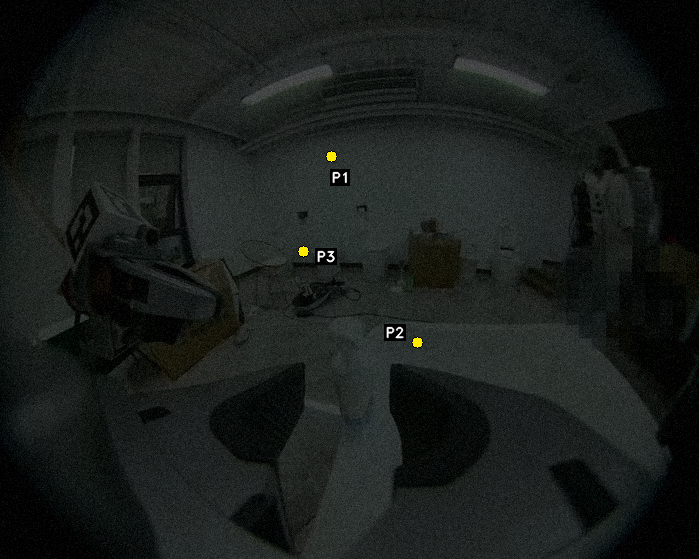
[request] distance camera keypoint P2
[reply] 1.3 feet
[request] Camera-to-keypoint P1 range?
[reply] 7.7 feet
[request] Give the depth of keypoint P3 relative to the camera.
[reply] 10.2 feet
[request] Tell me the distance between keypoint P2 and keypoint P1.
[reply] 9.9 feet
